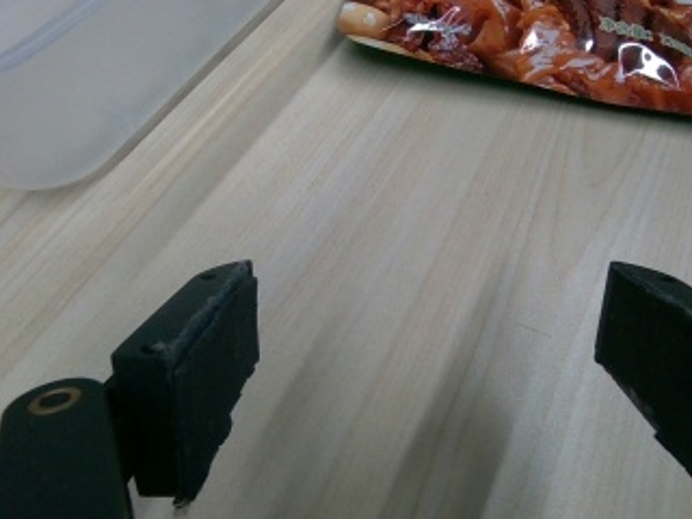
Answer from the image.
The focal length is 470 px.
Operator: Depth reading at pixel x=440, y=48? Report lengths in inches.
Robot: 6.7 in
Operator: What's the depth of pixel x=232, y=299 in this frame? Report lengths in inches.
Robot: 3.3 in
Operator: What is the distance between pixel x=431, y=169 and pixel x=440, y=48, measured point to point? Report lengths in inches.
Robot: 2.0 in
